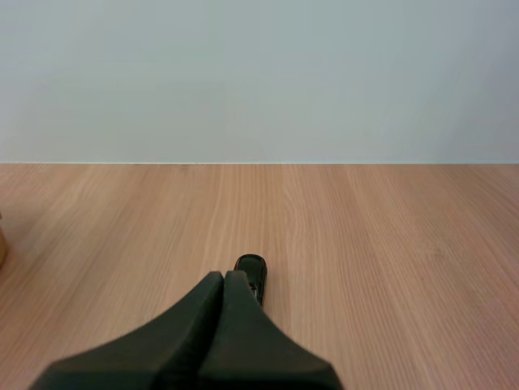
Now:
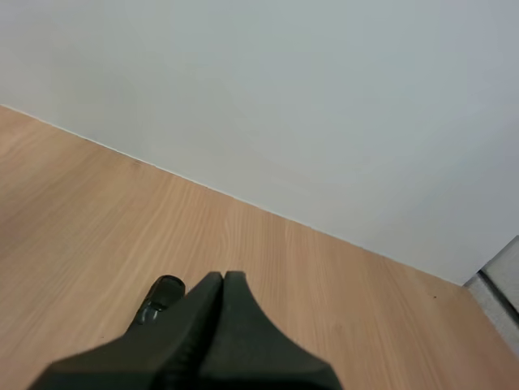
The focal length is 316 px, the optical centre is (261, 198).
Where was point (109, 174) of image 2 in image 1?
[165, 185]
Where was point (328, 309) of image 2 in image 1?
[419, 236]
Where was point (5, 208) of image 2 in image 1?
[92, 245]
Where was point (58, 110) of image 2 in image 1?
[103, 148]
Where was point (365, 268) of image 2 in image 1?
[448, 183]
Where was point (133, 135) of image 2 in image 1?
[171, 143]
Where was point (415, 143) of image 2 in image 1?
[458, 22]
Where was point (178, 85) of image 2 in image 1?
[190, 78]
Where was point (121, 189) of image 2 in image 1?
[179, 195]
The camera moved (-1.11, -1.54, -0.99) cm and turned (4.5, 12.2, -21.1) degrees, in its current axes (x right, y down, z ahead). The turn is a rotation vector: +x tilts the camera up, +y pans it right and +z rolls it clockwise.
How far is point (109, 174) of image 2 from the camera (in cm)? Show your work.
Same point in image 1: (165, 185)
Lens distortion: small
Corrected for the turn = (165, 185) rotated by (-4.5, -12.2, 21.1) degrees = (95, 160)
Parallax in x = 95 - 109 = -14 px
Pixels from centre = 95 - 261 = -166 px
Depth = (focal length · move right - pixels from centre · move ahead) / parallax = (316 · (-1.11) - (-166) · (-0.99)) / (-14) = (-350.76 - 164.34) / (-14) = -515.1 / (-14) = 36.8 cm
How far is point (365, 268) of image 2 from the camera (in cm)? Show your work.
Same point in image 1: (448, 183)
Lens distortion: small
Corrected for the turn = (448, 183) rotated by (-4.5, -12.2, 21.1) degrees = (358, 259)
Parallax in y = 259 - 268 = -9 px, too small to triangulate
Depth by eye ≈ 44.4 cm
